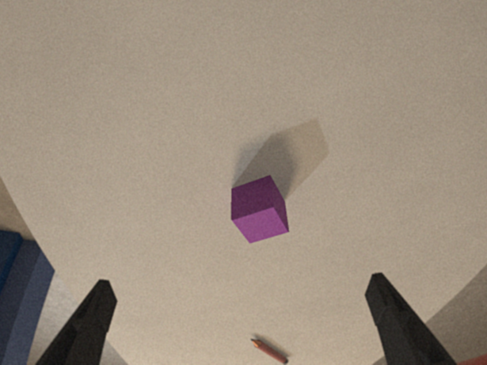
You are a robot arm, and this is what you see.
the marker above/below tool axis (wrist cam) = down: 349mm
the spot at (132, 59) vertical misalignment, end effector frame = up: 59mm
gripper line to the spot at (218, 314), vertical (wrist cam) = down: 233mm
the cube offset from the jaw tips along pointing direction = 86mm
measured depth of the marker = 429mm
